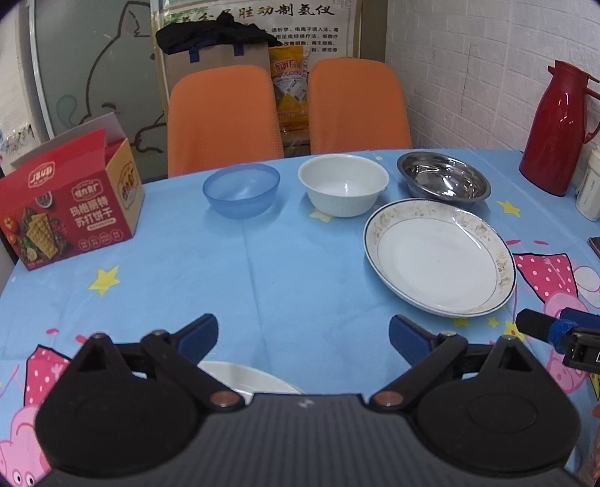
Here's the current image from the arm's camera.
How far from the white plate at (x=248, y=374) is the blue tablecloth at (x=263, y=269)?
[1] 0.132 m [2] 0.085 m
[1]
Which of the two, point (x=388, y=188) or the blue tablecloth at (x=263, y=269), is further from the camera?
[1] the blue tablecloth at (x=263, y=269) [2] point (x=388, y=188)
[2]
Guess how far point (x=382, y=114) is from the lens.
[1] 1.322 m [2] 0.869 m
[2]
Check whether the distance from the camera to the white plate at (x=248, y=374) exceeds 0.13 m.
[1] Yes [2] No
[1]
